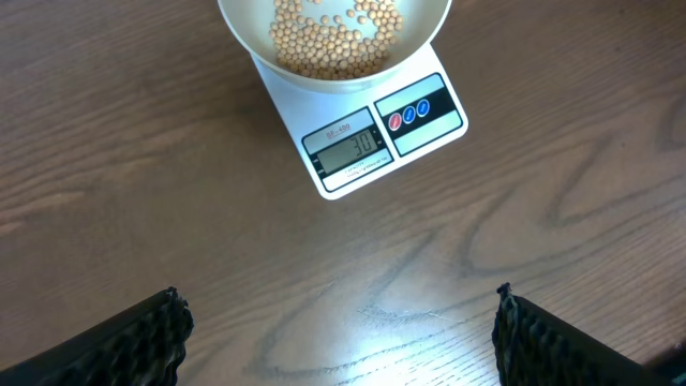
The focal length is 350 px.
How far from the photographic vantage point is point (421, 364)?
31.2cm

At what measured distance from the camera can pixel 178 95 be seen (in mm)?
332

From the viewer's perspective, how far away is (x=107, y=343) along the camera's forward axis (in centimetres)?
6.9

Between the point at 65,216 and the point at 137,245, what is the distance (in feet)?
0.240

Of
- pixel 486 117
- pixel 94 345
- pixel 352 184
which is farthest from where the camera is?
pixel 486 117

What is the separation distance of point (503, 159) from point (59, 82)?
43.3cm

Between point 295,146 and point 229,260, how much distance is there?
121mm

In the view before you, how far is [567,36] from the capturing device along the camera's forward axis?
1.131 ft

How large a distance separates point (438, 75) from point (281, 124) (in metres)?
0.153

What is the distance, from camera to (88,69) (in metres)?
0.334

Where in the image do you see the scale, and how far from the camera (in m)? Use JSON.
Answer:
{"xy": [369, 144], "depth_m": 0.313}

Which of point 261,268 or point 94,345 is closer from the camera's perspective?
point 94,345

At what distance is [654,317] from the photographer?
0.319 metres

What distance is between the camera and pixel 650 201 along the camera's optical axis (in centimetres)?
33.0

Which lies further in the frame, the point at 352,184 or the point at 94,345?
the point at 352,184

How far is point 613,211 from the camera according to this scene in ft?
1.078

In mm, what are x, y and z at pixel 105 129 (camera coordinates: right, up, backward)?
(-229, 61, -328)

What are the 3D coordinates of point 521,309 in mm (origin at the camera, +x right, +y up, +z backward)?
(47, -31, -92)

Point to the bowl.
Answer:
[333, 73]
